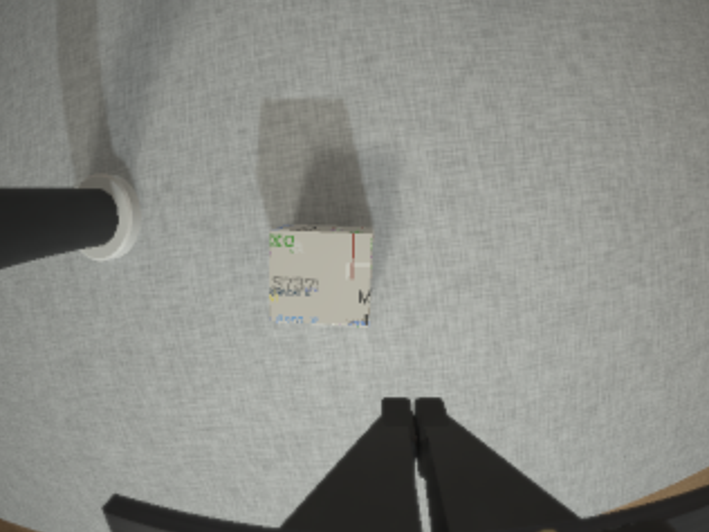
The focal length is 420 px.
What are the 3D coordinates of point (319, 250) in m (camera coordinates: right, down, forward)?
(-0.025, -0.011, 0.298)

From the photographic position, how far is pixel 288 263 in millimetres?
301

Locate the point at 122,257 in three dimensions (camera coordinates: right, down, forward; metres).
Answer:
(-0.247, -0.007, 0.394)

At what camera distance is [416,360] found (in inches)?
15.39

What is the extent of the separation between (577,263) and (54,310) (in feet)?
1.923

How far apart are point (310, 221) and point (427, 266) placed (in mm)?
115

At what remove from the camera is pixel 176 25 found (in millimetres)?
358

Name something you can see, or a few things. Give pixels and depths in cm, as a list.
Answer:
- box (319,274): 30.1 cm

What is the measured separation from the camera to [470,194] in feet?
1.202

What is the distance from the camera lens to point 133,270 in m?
0.395

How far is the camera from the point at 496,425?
39.7 centimetres

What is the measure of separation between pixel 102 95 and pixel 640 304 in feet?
2.064

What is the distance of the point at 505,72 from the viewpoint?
34.8 centimetres

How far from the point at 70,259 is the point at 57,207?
6.28 inches

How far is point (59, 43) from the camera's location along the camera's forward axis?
0.366 meters
